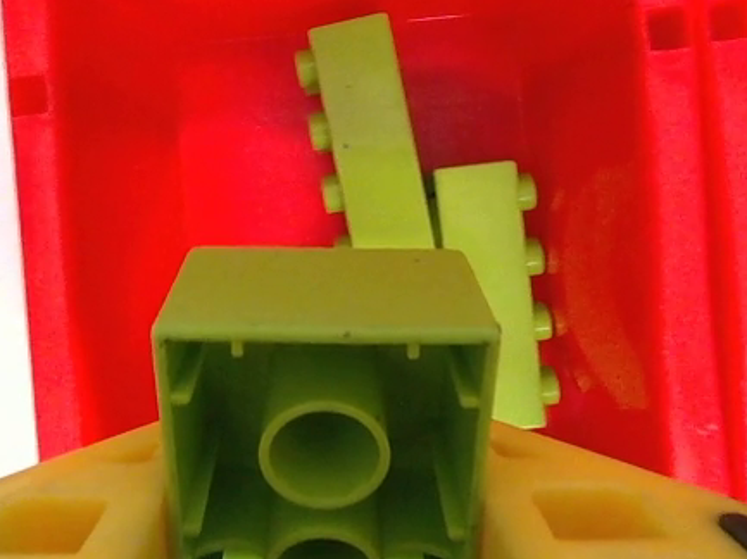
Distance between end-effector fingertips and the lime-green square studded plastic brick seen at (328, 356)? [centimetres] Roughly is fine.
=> Approximately 3 cm.
